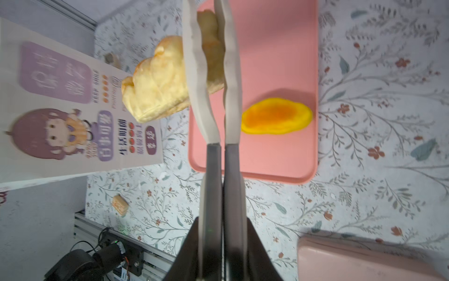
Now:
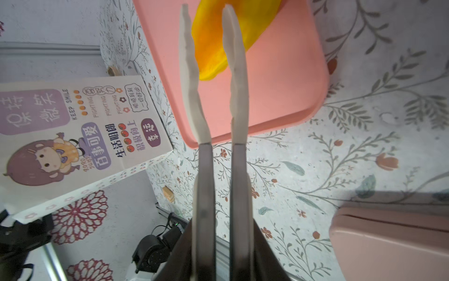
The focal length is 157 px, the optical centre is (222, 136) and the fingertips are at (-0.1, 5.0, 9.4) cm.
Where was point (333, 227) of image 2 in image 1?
[301, 246]
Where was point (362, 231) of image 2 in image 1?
[316, 248]
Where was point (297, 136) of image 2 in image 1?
[288, 190]
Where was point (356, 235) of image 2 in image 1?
[312, 251]
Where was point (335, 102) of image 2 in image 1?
[313, 180]
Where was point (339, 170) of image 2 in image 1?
[306, 215]
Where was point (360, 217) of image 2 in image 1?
[313, 242]
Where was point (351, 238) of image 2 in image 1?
[310, 252]
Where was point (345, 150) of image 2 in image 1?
[311, 205]
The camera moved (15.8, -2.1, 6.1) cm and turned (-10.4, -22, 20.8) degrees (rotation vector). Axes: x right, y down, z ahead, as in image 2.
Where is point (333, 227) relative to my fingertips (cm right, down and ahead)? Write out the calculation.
In image 1: (301, 246)
Lens distortion: small
With the camera's turn undone = (301, 246) rotated by (10.4, 22, -20.8) degrees = (428, 186)
Shift in x = 428 − 333 = 95 px
Pixels from centre = 428 − 222 = 206 px
Depth = (focal length × move right − pixels from centre × move ahead) ÷ shift = (157 × 15.8 − 206 × 6.1) ÷ 95 = (2480.6 − 1256.6) ÷ 95 = 1224 ÷ 95 = 12.9 cm
Right of the camera ≈ 9.1 cm
Down from the camera ≈ 7.1 cm
From the fingertips = (right, down, depth) − fingertips = (9.1, 7.1, 12.9) − (-0.1, 5.0, 9.4) = (9.2, 2.1, 3.5) cm
Is that point where the fingertips would close? no
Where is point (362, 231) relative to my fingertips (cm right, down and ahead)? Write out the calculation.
In image 1: (316, 248)
Lens distortion: small
With the camera's turn undone = (316, 248) rotated by (10.4, 22, -20.8) degrees = (457, 184)
Shift in x = 457 − 362 = 95 px
Pixels from centre = 457 − 222 = 235 px
Depth = (focal length × move right − pixels from centre × move ahead) ÷ shift = (157 × 15.8 − 235 × 6.1) ÷ 95 = (2480.6 − 1433.5) ÷ 95 = 1047.1 ÷ 95 = 11.0 cm
Right of the camera ≈ 9.8 cm
Down from the camera ≈ 6.2 cm
From the fingertips = (right, down, depth) − fingertips = (9.8, 6.2, 11.0) − (-0.1, 5.0, 9.4) = (9.9, 1.2, 1.6) cm
Is that point where the fingertips would close? no
